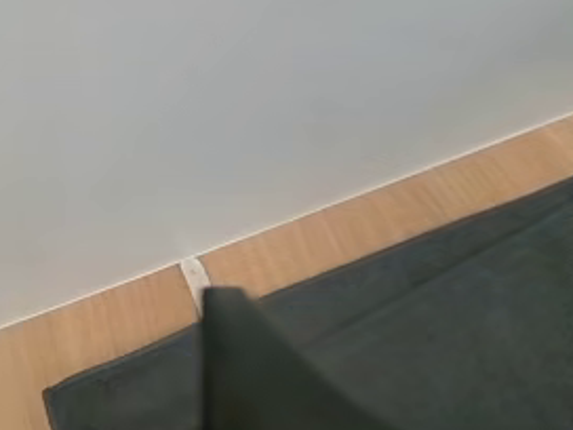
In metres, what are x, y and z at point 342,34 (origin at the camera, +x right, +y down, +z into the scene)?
(0.020, -0.067, 0.306)

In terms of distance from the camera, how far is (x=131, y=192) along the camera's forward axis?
348 millimetres

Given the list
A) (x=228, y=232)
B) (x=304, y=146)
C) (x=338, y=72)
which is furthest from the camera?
(x=228, y=232)

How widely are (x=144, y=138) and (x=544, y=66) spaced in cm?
19.8

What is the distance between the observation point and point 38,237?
1.148 feet

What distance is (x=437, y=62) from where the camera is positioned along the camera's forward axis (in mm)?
352

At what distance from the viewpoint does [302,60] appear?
31.0cm

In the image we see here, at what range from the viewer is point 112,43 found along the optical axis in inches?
10.12

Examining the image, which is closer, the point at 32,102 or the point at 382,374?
the point at 32,102

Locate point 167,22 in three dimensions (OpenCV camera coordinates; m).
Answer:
(-0.038, -0.062, 0.258)

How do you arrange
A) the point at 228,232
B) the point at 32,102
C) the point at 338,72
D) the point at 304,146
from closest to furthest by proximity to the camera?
the point at 32,102, the point at 338,72, the point at 304,146, the point at 228,232

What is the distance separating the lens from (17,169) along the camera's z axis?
0.297 metres

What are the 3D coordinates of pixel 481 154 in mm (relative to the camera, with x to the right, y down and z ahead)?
(101, -33, 450)

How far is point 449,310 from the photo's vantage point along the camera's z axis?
41.0 cm

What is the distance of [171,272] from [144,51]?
179 millimetres

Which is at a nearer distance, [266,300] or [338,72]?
[338,72]

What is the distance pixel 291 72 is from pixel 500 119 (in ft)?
0.514

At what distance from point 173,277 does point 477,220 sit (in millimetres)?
155

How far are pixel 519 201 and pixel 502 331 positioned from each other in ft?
0.230

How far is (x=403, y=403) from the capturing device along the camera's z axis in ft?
1.285

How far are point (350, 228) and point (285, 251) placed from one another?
36mm

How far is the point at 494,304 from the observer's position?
411 mm
